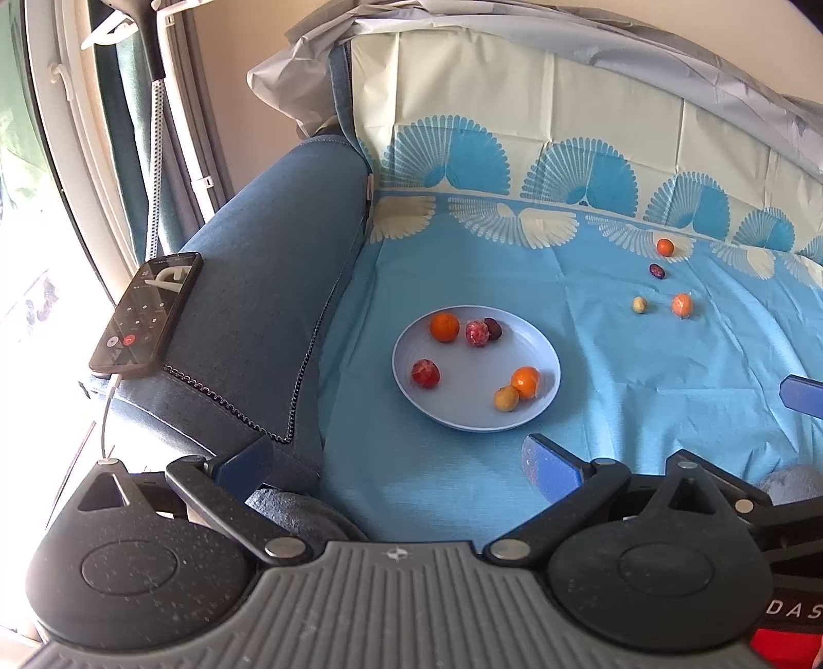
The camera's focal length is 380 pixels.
To centre the blue patterned cloth located at column 592, row 361 in the photo, should the blue patterned cloth located at column 592, row 361 be slid right or left, as seen from the camera? left
Would turning the camera right reduce the error in centring the phone? no
Which border of the frame, left or right, lies nearest the phone? left
